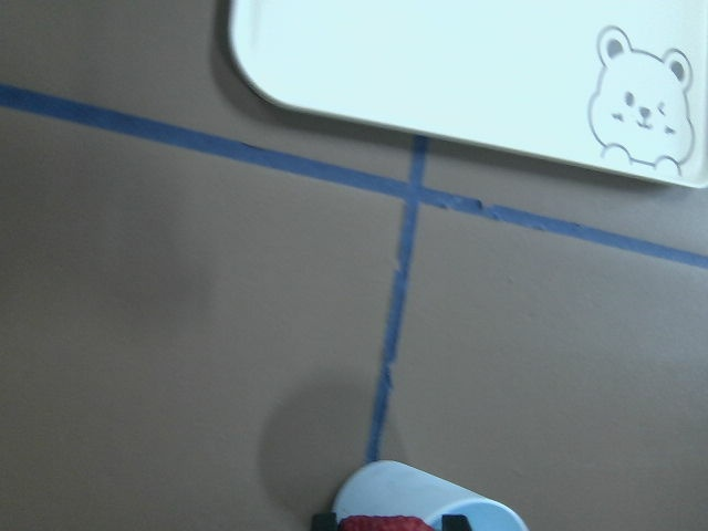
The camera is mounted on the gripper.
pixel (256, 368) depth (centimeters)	27
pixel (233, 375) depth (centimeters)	26
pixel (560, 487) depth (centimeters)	35
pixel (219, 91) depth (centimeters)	26
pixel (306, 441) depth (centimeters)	28
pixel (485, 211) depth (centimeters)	32
